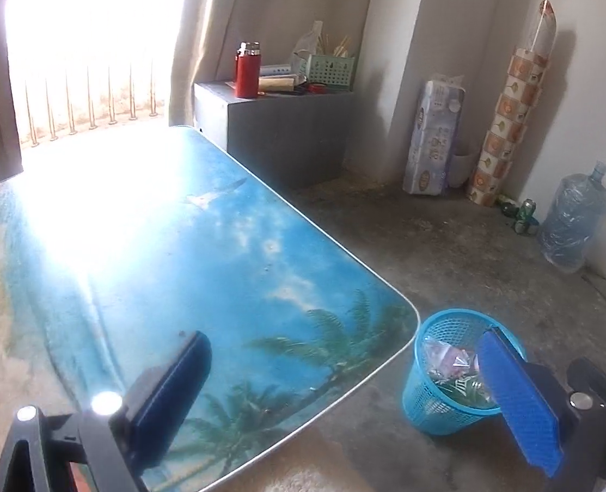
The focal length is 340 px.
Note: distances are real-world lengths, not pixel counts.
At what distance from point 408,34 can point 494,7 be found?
2.118 feet

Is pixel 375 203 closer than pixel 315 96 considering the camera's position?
No

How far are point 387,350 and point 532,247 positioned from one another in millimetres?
1353

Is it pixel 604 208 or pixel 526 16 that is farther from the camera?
pixel 526 16

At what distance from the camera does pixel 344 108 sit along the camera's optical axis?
123.8 cm

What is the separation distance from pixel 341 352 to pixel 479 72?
67.66 inches

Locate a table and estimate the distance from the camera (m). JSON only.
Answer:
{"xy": [235, 249], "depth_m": 0.343}

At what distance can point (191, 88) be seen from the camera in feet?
3.86

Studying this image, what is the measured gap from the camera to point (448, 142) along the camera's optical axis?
1.31m

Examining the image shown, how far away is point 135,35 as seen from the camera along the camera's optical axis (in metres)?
1.60

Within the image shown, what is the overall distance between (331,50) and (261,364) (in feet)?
4.28

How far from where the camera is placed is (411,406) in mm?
616

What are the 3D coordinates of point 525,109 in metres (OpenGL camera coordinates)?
(0.953, 0.607, -1.139)

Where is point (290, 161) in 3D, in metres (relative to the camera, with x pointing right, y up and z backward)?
(-0.051, 0.319, -1.253)

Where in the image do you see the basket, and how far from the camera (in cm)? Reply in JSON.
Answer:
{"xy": [431, 412], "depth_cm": 55.5}

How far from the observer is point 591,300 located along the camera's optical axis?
984 mm

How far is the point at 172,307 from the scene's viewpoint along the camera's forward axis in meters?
0.28

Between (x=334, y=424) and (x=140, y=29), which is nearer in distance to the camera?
(x=334, y=424)

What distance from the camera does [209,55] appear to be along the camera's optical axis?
1103 mm
